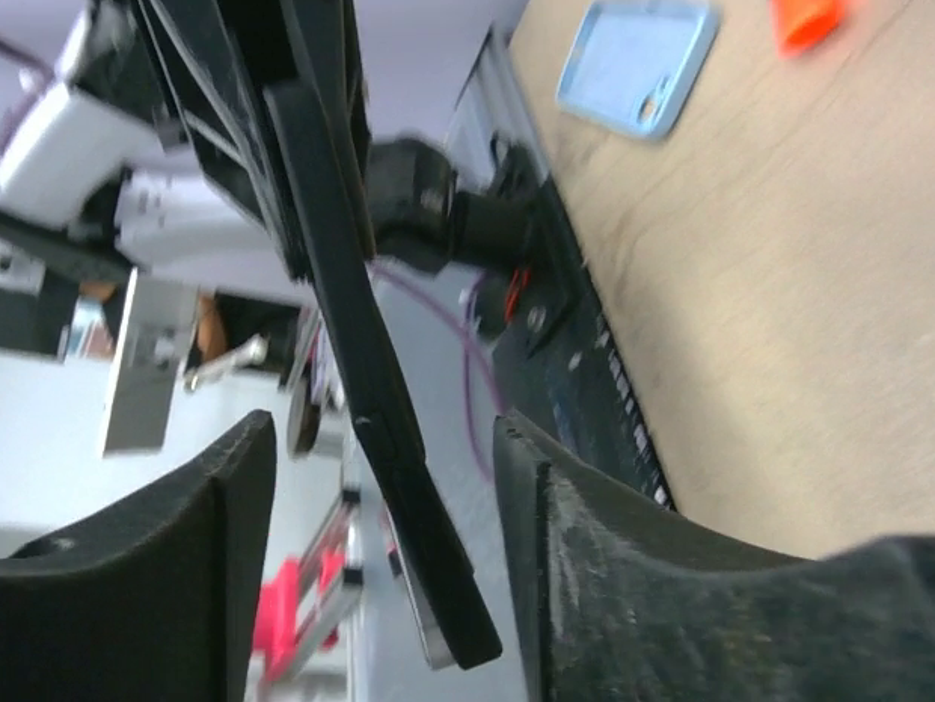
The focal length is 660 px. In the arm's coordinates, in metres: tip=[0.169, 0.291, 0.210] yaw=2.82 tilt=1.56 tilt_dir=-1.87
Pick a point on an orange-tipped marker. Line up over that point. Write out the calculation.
Orange-tipped marker: pixel (795, 17)
Going straight down, the gripper lands at: (385, 420)
Error right in the image ≈ 0.046 m
Error up in the image ≈ 0.211 m
Image right, in the arm's axes = (cos(yaw), sin(yaw)) = (cos(2.82), sin(2.82)) = (-0.949, 0.316)
Image up, in the arm's axes = (-sin(yaw), cos(yaw)) = (-0.316, -0.949)
Move = error right × image right + error up × image up = 0.046 × (-0.949, 0.316) + 0.211 × (-0.316, -0.949) = (-0.110, -0.186) m
Goal = tip + move = (0.169, 0.291) + (-0.110, -0.186) = (0.059, 0.105) m
Distance to move = √((-0.110)² + (-0.186)²) = 0.216 m
Lined up already (within 0.02 m)? 0.216 ≥ 0.02, so no
